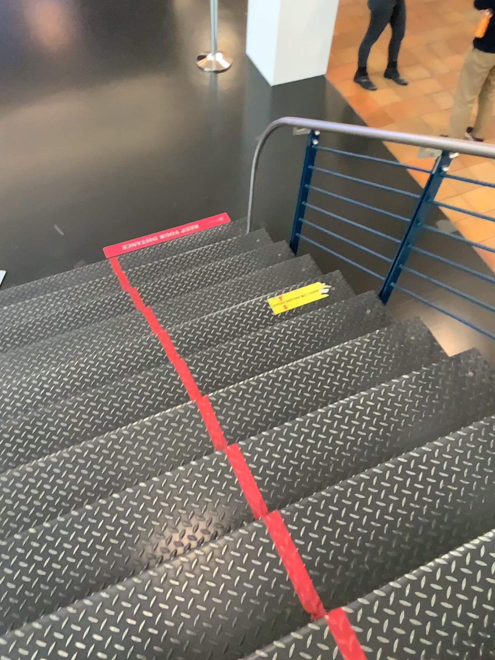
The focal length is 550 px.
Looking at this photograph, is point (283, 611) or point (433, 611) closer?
point (433, 611)

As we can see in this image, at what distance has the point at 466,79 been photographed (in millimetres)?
4375

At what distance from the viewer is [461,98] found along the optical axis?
4.47 meters

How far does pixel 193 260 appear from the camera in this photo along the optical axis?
357 cm

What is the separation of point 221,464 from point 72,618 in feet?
2.04

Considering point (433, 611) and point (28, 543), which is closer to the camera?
point (433, 611)

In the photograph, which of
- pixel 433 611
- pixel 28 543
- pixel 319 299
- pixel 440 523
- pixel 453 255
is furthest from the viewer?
pixel 453 255

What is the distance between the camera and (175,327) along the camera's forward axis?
109 inches

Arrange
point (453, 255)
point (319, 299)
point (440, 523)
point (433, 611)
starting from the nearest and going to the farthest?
point (433, 611), point (440, 523), point (319, 299), point (453, 255)

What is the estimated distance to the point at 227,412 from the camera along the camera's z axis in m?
2.08

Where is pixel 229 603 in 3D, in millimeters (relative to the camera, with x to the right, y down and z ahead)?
(-44, 724, 1414)

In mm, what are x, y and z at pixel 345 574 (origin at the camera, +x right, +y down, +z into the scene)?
(265, 674, 1464)

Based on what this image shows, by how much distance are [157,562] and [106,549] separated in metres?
0.19

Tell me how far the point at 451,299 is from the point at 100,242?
2.61 metres

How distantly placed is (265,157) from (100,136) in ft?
4.87

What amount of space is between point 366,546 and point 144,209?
11.2 feet

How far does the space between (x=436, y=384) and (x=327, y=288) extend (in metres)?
0.99

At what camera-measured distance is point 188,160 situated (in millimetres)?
4695

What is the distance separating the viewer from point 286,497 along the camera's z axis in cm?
169

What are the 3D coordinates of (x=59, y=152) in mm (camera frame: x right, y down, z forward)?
(-1596, -1459, 4664)

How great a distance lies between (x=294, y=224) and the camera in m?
4.22

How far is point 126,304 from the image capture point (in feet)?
10.3
